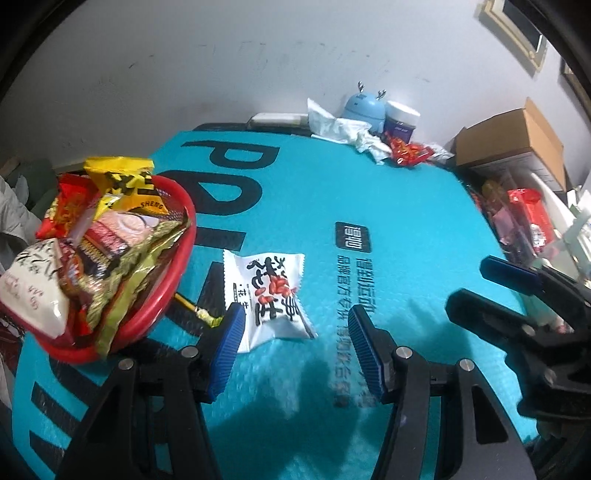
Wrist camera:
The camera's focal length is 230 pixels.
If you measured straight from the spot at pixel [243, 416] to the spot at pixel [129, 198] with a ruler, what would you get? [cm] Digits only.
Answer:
17.2
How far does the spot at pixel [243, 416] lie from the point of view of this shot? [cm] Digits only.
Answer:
11.7
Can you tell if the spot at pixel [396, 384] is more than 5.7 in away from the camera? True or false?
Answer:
False.
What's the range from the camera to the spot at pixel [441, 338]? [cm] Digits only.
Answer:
16.3
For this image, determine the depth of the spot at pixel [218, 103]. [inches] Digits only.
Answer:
16.3
